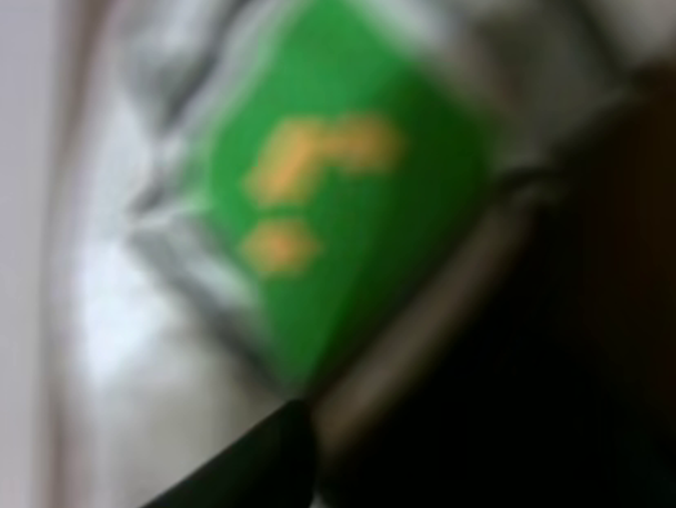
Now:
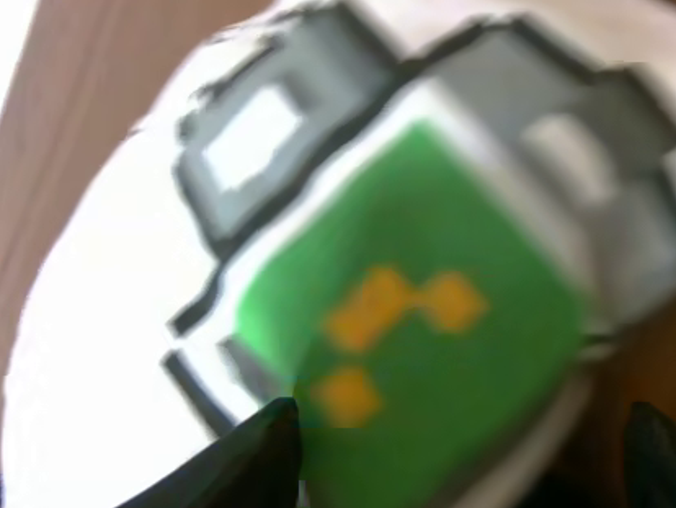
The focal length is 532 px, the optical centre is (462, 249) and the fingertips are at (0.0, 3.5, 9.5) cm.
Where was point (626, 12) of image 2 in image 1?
out of view
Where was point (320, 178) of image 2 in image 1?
[232, 41]
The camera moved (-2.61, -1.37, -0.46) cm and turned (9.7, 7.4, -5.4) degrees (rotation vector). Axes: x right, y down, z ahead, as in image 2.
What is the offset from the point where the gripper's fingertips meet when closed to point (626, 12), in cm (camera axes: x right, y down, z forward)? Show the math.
Same point in image 1: out of view, so can't triangulate
Estimated depth: about 10.5 cm
Right of the camera = (x - centre x) * depth / focal length = (626 - 462) * 10.5 / 532 = 3.2 cm
Down from the camera = (y - centre y) * depth / focal length = (12 - 249) * 10.5 / 532 = -4.7 cm
From the fingertips = (right, down, depth) - fingertips = (3.2, -4.7, 10.5) - (0.0, 3.5, 9.5) = (3.2, -8.2, 1.0) cm
Is that point where the fingertips would close? no
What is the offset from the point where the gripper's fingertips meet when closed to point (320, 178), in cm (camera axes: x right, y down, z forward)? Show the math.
Same point in image 1: (232, 41)
Lens distortion: small
With the camera's turn undone = (232, 41) rotated by (-9.7, -7.4, 5.4) degrees = (178, 106)
Shift in x = 178 - 320 = -142 px
Pixels from centre = 178 - 462 = -284 px
Depth = (focal length * move right - pixels from centre * move ahead) / shift = (532 * (-2.61) - (-284) * (-0.46)) / (-142) = (-1388.52 - 130.64) / (-142) = -1519.16 / (-142) = 10.7 cm
Right of the camera = (x - centre x) * depth / focal length = (320 - 462) * 10.7 / 532 = -2.9 cm
Down from the camera = (y - centre y) * depth / focal length = (178 - 249) * 10.7 / 532 = -1.4 cm
From the fingertips = (right, down, depth) - fingertips = (-2.9, -1.4, 10.7) - (0.0, 3.5, 9.5) = (-2.9, -4.9, 1.2) cm
Is that point where the fingertips would close? no
